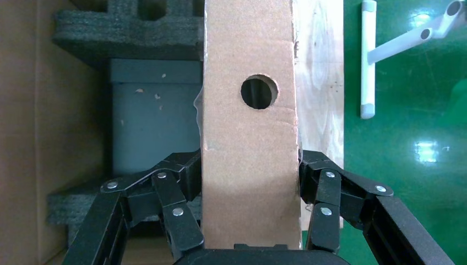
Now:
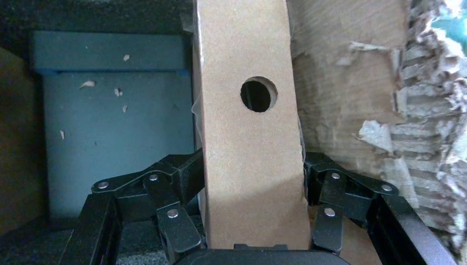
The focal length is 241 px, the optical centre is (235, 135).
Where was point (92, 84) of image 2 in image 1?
[141, 91]
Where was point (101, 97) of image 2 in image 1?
[146, 100]
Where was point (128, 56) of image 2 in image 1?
[165, 74]
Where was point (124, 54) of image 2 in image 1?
[162, 73]
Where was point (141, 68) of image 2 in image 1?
[173, 82]
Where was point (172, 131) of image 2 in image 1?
[191, 124]
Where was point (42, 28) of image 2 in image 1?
[115, 57]
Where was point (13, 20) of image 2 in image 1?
[102, 54]
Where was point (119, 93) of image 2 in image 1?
[158, 97]
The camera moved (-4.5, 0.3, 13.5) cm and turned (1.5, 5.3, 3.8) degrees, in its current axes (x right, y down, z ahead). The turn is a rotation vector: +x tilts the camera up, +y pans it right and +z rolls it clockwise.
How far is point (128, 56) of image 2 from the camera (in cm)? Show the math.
In image 1: (165, 74)
Lens distortion: small
With the camera's turn undone = (165, 74) rotated by (-1.5, -5.3, -3.8) degrees = (137, 84)
Parallax in y = 84 - 56 = 28 px
Pixels from centre = 84 - 135 = -51 px
Depth = (focal length * move down - pixels from centre * move ahead) / parallax = (241 * 0.3 - (-51) * 13.5) / 28 = (72.3 - (-688.5)) / 28 = 760.8 / 28 = 27.2 cm
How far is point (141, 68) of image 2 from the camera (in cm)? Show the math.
In image 1: (173, 82)
Lens distortion: small
With the camera's turn undone = (173, 82) rotated by (-1.5, -5.3, -3.8) degrees = (146, 92)
Parallax in y = 92 - 68 = 24 px
Pixels from centre = 92 - 135 = -43 px
Depth = (focal length * move down - pixels from centre * move ahead) / parallax = (241 * 0.3 - (-43) * 13.5) / 24 = (72.3 - (-580.5)) / 24 = 652.8 / 24 = 27.2 cm
